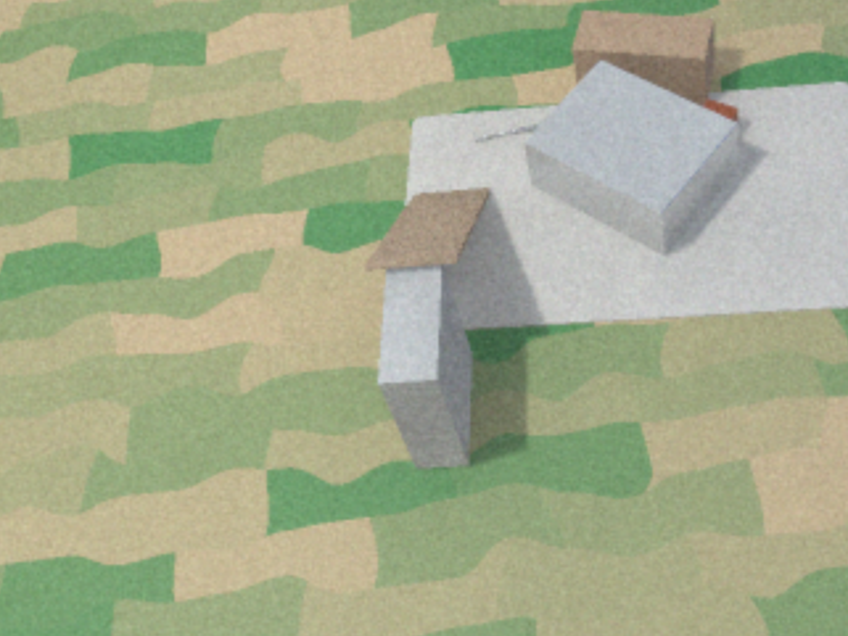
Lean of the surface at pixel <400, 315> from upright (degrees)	90
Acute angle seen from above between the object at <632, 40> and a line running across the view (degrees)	16
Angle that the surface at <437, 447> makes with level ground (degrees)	90
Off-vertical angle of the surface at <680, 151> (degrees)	90
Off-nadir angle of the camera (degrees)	34
